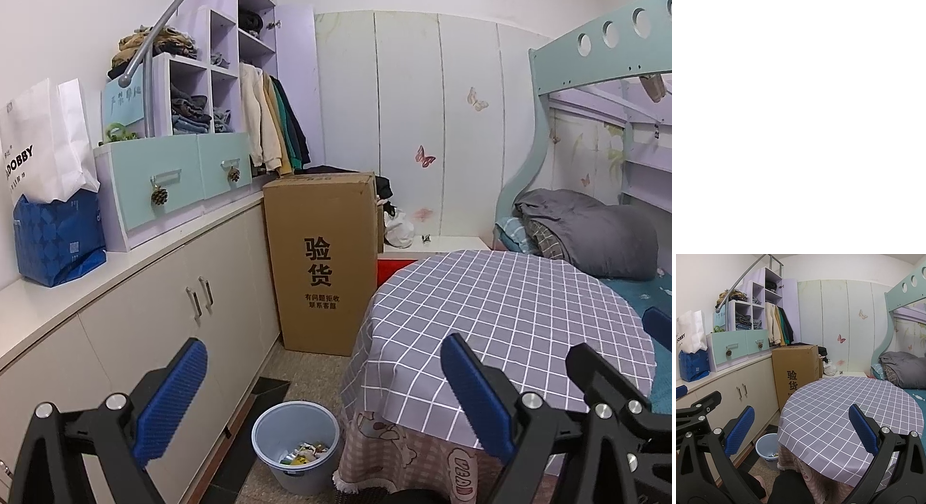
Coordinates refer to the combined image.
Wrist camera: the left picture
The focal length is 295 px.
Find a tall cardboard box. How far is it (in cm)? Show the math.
Position in the image: (325, 262)
Edges: (271, 268), (375, 261)
Apparent span = √((375 − 271)² + (268 − 261)²) = 104 px
Actual span ≈ 45.6 cm
Distance from the camera = focal length × actual span / apparent span = 295 × 45.6 / 104 = 129.3 cm
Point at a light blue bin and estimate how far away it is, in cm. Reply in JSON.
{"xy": [296, 446], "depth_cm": 85.2}
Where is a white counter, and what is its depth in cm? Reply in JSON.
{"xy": [81, 287], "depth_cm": 46.7}
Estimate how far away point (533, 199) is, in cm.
139.4
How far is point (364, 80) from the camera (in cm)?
154.1
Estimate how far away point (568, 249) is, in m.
0.987
